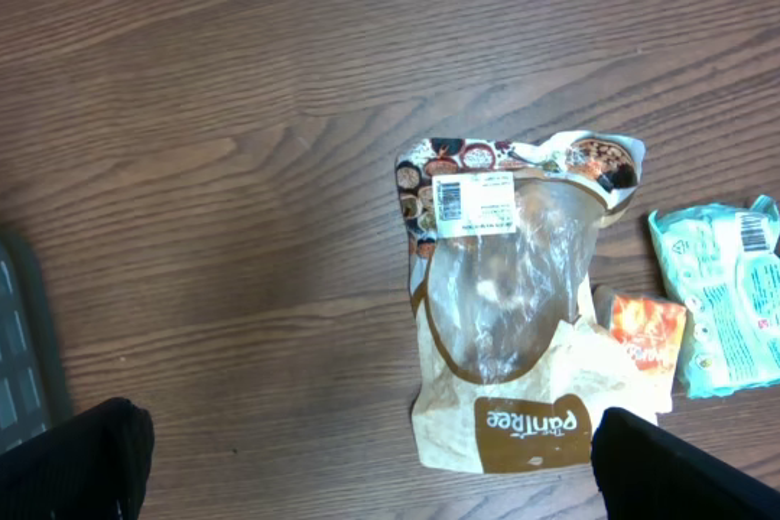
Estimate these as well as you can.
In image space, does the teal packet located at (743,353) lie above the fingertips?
Yes
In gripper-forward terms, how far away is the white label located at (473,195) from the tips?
20.3 centimeters
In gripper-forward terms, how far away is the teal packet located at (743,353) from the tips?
16.5 centimeters
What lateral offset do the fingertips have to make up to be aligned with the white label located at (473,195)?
Right 6.5 centimeters
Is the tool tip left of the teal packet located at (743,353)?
Yes
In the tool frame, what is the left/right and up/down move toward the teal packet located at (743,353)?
Right 23.5 centimeters, then down 10.7 centimeters
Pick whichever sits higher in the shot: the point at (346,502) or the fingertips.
The fingertips
